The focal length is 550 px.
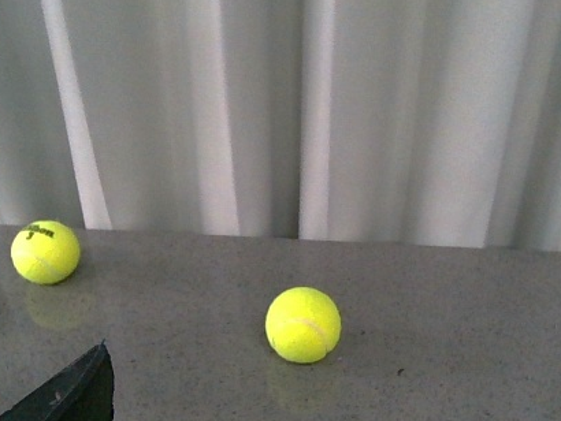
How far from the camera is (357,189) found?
66.0 centimetres

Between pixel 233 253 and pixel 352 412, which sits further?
pixel 233 253

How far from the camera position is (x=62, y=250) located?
0.574 m

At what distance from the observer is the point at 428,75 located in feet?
1.983

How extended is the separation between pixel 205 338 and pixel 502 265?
36.0 cm

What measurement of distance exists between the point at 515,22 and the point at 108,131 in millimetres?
450

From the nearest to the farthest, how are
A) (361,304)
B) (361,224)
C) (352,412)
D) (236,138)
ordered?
(352,412)
(361,304)
(236,138)
(361,224)

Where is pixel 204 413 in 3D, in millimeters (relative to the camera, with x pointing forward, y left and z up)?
(433, 62, -165)

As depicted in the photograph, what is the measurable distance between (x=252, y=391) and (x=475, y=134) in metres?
0.370

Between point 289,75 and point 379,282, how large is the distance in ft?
0.831

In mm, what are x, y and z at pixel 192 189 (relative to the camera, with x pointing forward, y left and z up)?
(701, 113, 26)

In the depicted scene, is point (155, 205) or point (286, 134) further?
point (155, 205)

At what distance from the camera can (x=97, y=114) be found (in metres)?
0.622

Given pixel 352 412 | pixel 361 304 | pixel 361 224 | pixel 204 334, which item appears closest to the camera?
pixel 352 412

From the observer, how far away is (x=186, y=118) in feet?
2.137

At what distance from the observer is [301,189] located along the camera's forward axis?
0.671 m

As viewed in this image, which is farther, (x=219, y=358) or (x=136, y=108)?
(x=136, y=108)

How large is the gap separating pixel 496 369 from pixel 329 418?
166mm

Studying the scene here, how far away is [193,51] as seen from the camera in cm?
59.8

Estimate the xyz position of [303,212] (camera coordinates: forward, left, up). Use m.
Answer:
(0.683, -0.028, -0.003)

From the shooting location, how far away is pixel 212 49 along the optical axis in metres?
0.578

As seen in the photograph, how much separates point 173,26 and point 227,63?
79 mm

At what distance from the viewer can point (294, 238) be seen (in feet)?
2.373
